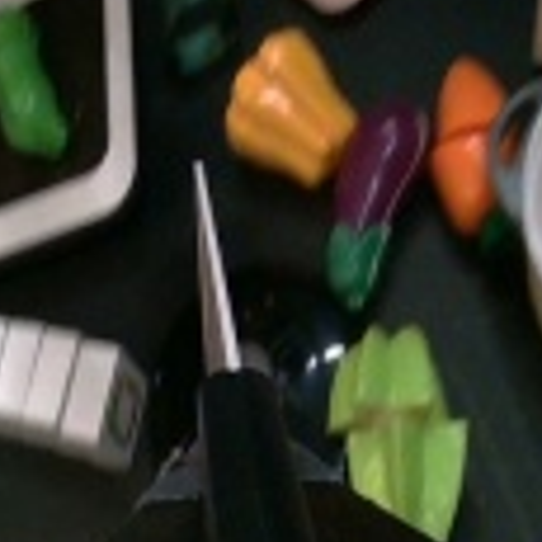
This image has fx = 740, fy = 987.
How distant is the spot at (256, 351) from the spot at (82, 327), in cm? Answer: 11.0 centimetres
What's the depth to the spot at (40, 106), in cm? Answer: 40.9 centimetres
What is the depth value of the spot at (275, 332), in cm? Answer: 36.6 centimetres
Is the spot at (82, 327) out past 20 centimetres from the camera? Answer: yes
Can you measure the spot at (492, 110) to the spot at (275, 332), in cm? Answer: 12.8 centimetres
In this picture, how far from the camera is the spot at (506, 157), in cm? Answer: 33.3 centimetres
